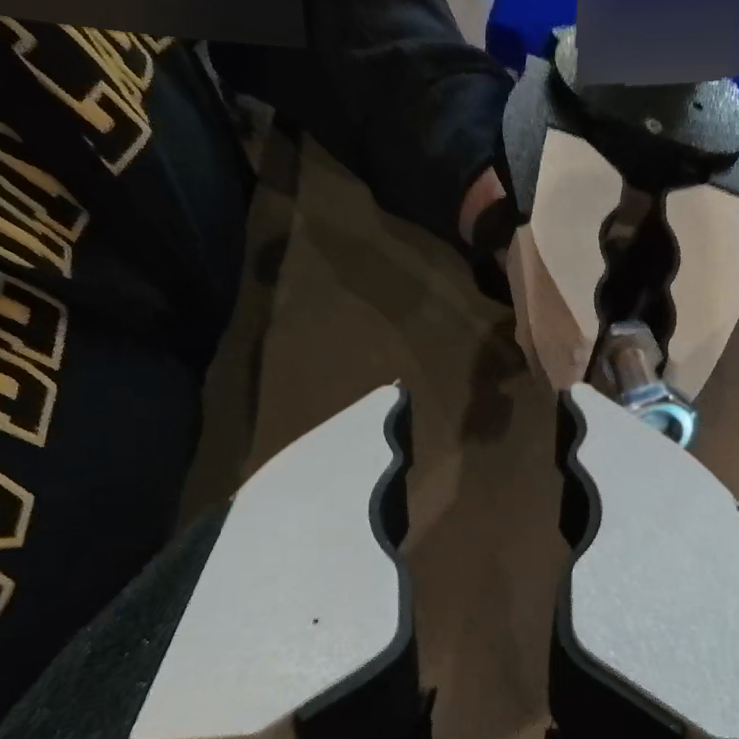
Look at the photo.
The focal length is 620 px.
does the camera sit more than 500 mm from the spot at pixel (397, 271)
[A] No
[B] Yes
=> A
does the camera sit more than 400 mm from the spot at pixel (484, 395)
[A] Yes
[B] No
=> B
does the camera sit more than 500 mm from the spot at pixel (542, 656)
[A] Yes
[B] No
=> B
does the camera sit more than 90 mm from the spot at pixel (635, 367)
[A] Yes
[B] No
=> A
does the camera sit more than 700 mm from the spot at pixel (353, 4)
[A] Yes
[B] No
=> B
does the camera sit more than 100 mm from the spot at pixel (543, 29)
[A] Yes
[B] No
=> A
